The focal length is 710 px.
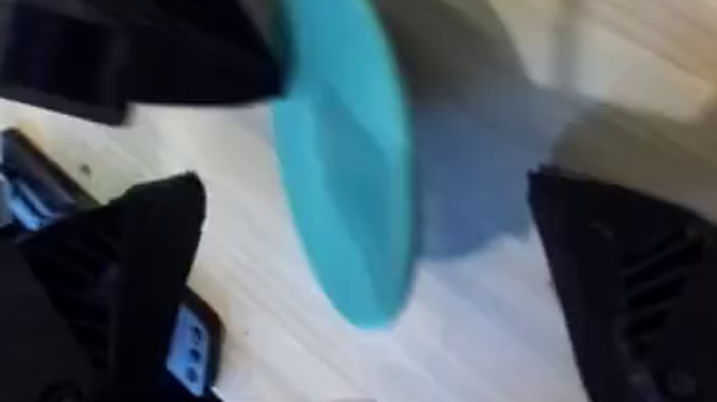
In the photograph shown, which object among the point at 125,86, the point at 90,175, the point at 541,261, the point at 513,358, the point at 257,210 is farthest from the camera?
the point at 90,175

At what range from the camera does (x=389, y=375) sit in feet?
0.997

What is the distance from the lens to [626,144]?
187 mm

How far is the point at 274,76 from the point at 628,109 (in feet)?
0.371

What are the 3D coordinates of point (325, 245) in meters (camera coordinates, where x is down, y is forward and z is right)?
(0.015, 0.238, -0.011)

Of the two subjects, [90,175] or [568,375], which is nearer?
[568,375]

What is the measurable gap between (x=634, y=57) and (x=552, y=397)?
0.126m

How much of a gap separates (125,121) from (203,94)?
2.6 cm

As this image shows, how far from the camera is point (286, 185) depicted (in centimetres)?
26.4

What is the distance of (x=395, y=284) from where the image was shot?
0.620 feet

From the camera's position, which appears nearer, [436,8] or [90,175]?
[436,8]

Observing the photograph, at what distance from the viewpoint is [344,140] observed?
8.18 inches

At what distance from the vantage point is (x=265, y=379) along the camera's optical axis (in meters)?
0.378

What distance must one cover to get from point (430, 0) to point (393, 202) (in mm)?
66

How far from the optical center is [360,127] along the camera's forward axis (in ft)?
0.638

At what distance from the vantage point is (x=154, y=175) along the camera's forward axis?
359 mm

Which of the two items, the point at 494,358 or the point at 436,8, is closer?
the point at 436,8

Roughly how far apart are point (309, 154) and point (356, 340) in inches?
4.14

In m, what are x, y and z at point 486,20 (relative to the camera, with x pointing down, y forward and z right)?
(-0.051, 0.197, 0.036)

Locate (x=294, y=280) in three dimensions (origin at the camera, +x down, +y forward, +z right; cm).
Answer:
(3.5, 31.9, -2.8)

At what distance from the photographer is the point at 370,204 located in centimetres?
19.8

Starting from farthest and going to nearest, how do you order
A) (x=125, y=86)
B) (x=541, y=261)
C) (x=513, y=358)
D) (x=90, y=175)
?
(x=90, y=175)
(x=513, y=358)
(x=541, y=261)
(x=125, y=86)

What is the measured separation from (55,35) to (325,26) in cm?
7.4
